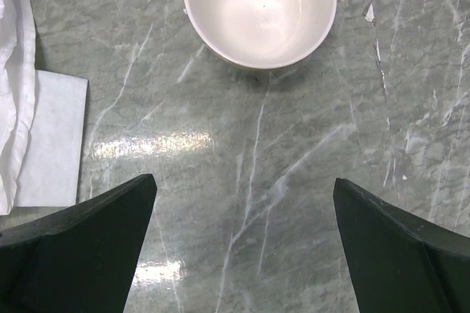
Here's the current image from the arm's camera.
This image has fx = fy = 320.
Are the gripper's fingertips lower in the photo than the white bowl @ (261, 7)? yes
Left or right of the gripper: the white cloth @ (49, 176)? left
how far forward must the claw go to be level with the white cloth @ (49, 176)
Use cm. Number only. 5.7
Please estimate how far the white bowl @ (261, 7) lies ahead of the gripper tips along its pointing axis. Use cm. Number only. 19.9
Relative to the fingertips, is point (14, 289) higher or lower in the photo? lower
